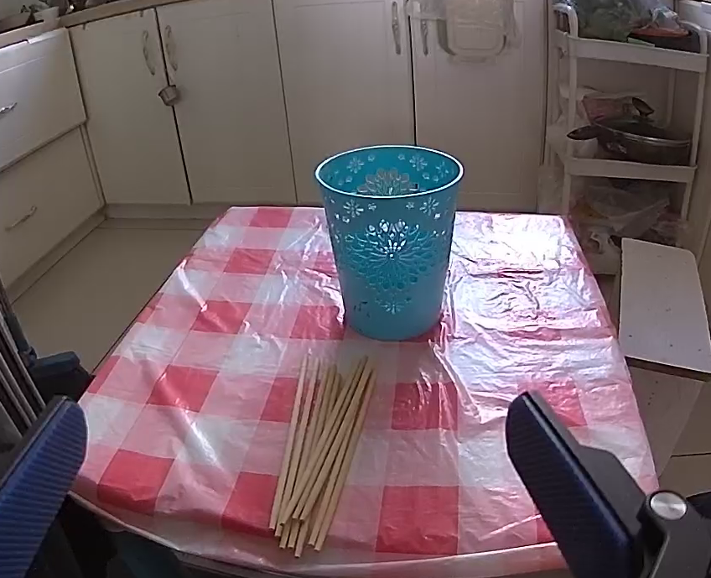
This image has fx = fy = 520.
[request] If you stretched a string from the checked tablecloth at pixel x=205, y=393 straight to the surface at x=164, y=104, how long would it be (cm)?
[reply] 128.4
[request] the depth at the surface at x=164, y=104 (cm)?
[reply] 144.9
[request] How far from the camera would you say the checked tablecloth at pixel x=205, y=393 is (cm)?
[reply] 44.9
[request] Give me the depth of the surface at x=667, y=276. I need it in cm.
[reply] 83.3
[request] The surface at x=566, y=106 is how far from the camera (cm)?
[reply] 110.4
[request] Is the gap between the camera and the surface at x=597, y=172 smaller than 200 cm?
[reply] Yes
